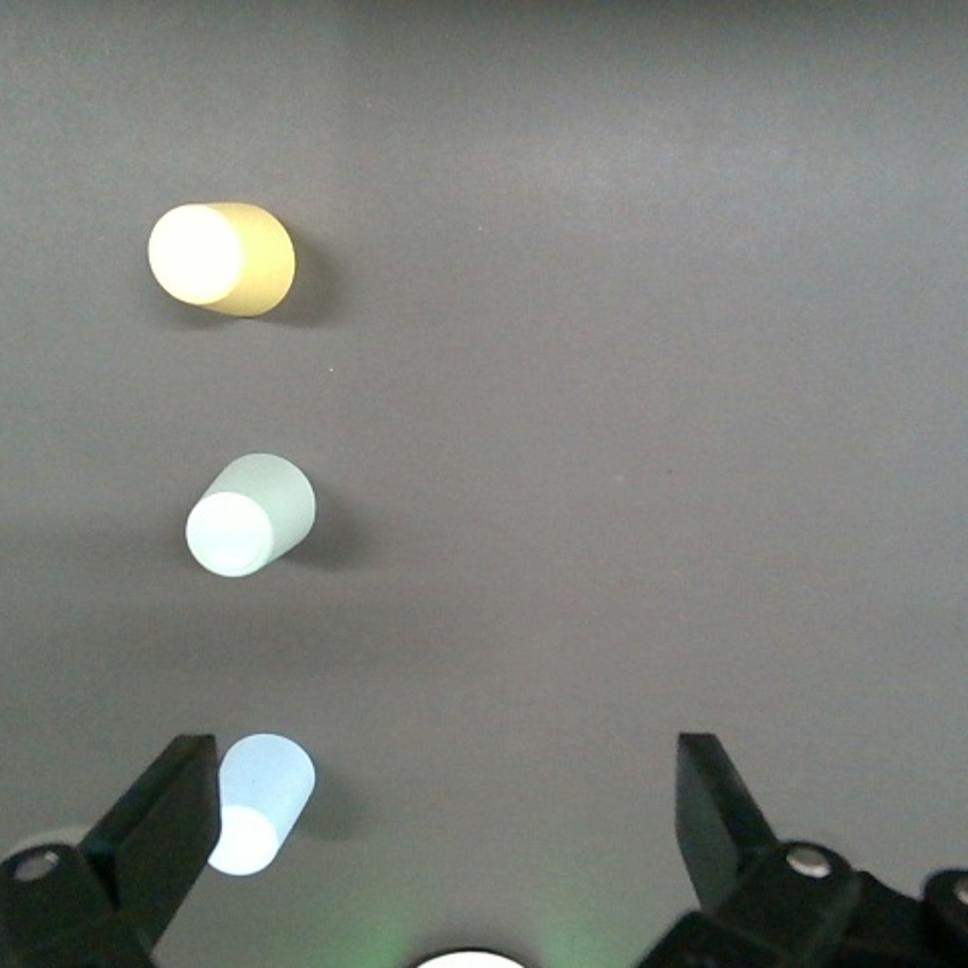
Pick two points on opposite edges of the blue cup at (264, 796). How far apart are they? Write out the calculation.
Physical size ≈ 10.4 cm
Opposite edges: (255, 874), (272, 734)
Apparent size = √((272 - 255)² + (874 - 734)²) = 141 px
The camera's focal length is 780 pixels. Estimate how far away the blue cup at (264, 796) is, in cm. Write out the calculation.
Depth = focal length × physical size / apparent size = 780 × 10.4 / 141 = 57.5 cm
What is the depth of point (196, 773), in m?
0.142
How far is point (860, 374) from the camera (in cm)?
55.7
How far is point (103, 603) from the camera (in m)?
0.595
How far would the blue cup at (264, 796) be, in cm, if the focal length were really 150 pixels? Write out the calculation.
Depth = focal length × physical size / apparent size = 150 × 10.4 / 141 = 11.1 cm
